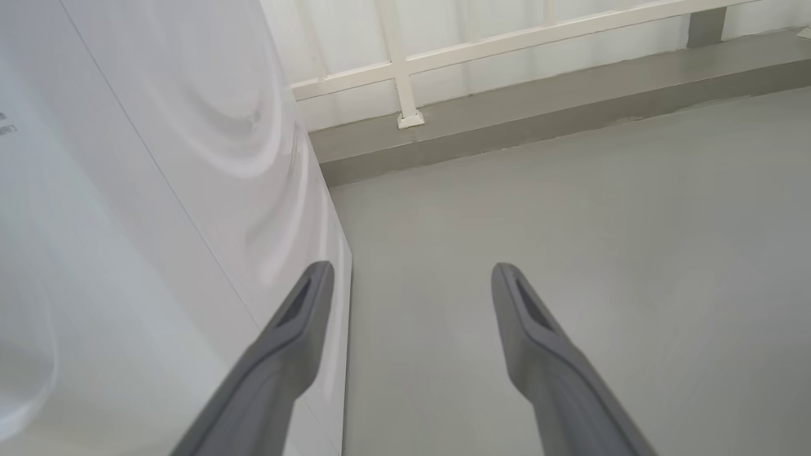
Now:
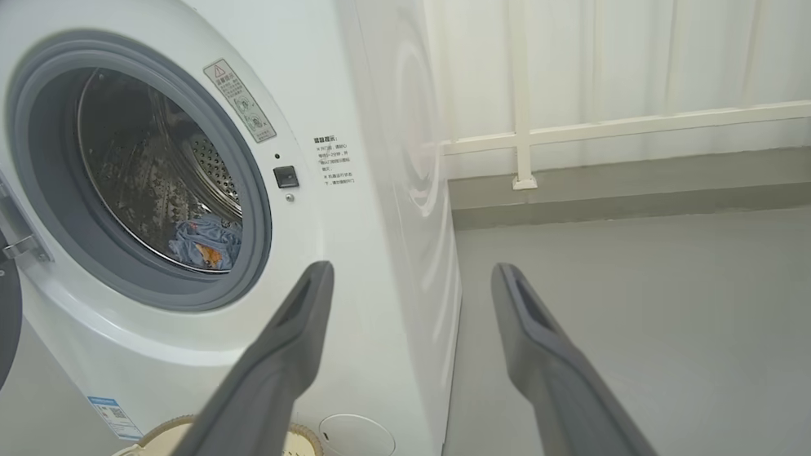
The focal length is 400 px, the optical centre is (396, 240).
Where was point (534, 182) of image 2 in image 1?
[420, 117]
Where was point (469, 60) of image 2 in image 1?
out of view
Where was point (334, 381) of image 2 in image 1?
[151, 438]
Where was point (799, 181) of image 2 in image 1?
[681, 83]
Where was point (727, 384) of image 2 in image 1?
[645, 312]
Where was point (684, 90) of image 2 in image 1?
out of view
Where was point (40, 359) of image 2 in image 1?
out of view
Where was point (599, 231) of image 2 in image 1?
[494, 162]
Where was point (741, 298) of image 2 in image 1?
[643, 214]
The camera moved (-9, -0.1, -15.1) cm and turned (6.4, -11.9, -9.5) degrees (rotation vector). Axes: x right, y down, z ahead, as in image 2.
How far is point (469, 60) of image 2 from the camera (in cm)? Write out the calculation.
Match in image 1: out of view, so can't triangulate
Depth ≈ 126.1 cm
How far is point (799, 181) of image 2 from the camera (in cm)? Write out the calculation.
Match in image 1: (681, 83)
Lens distortion: too large to triangulate
Depth ≈ 101.4 cm
